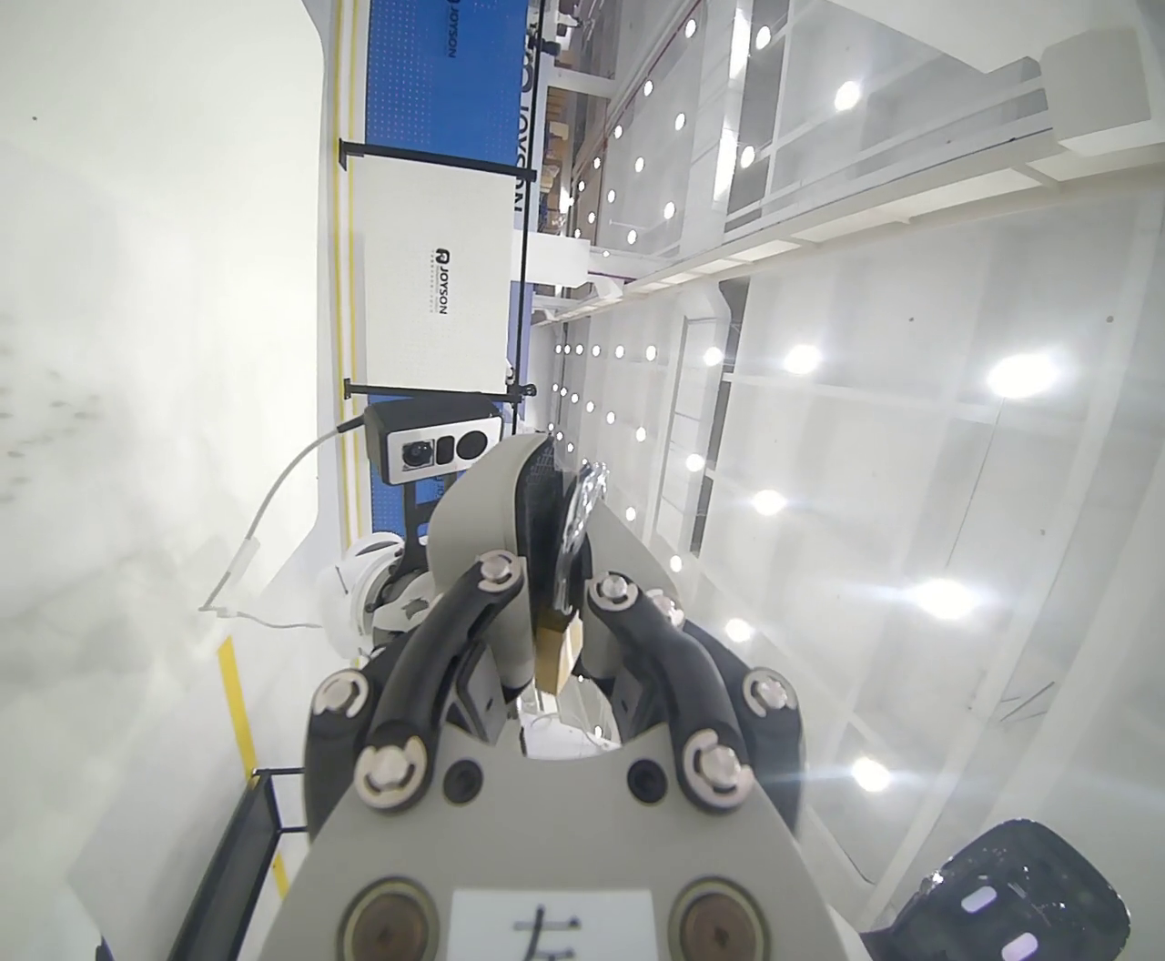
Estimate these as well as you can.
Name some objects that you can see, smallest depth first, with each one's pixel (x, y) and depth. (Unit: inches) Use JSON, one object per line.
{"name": "black metal frame", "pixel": [216, 924], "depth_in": 54.3}
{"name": "blue banner", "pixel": [445, 76], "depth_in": 96.1}
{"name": "white partition panel", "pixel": [432, 243], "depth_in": 108.0}

